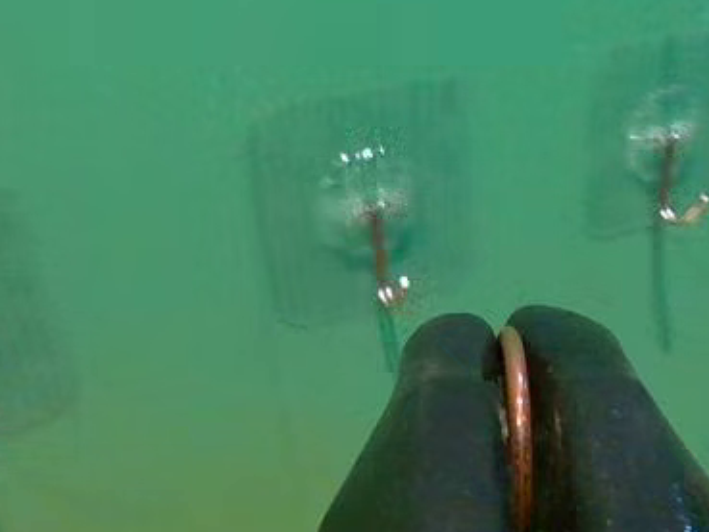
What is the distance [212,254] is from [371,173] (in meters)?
0.042

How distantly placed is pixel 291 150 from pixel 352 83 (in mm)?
21

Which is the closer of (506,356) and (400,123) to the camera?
(506,356)

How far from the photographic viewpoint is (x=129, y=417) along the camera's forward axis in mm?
191

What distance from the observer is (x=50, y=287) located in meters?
0.174

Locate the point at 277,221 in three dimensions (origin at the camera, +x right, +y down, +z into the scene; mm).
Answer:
(-18, -10, 186)

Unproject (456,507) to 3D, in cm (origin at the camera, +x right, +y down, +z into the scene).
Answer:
(0.8, 1.9, 6.1)

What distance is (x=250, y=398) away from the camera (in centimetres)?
20.0

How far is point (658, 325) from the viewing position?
0.243 m

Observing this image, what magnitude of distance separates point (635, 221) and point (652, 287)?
25 mm

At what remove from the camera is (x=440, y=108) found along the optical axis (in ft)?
0.624

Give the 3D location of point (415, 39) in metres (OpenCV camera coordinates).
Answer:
(0.014, -0.053, 0.182)

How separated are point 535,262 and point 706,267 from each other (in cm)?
6.7

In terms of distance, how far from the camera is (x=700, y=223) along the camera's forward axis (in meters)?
0.233

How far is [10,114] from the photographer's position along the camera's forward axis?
16.0cm

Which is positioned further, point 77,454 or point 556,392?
point 77,454

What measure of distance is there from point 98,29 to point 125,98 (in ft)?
0.046

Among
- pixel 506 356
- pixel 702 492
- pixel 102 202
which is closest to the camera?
pixel 702 492

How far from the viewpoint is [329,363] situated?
205mm

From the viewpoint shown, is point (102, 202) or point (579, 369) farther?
point (102, 202)

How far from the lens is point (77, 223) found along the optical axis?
17.1 centimetres

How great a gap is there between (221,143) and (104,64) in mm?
28

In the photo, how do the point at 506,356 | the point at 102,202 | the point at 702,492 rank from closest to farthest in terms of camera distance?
the point at 702,492 < the point at 506,356 < the point at 102,202
